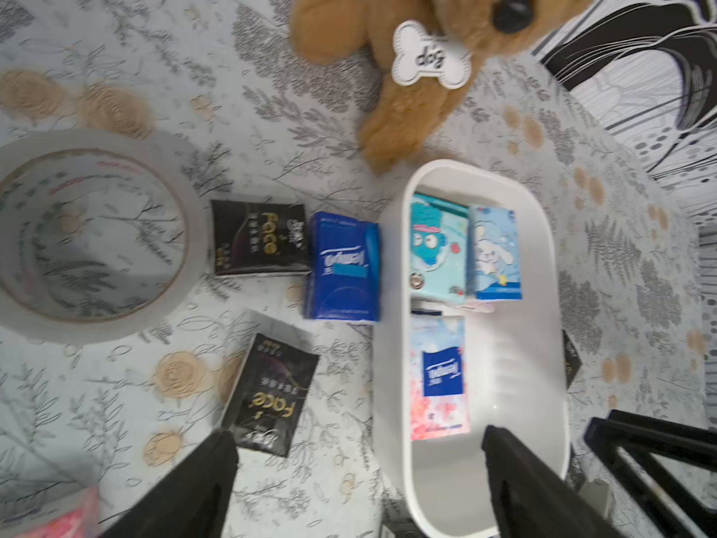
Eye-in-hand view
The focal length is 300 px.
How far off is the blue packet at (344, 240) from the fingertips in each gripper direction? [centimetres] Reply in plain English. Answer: The three-part move needed to put the fingertips on the blue packet at (344, 240) is 0.7 cm to the left, 0.6 cm up and 14.6 cm forward.
